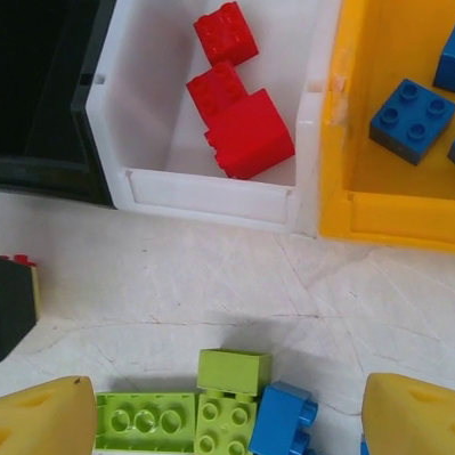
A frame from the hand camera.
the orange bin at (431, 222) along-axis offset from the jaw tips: 0.114 meters
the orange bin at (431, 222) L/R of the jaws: right
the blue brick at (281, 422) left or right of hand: right
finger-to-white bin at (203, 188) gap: 0.156 meters
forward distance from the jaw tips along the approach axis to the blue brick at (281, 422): 0.081 meters
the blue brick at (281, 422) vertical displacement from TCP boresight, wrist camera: 0.102 meters down
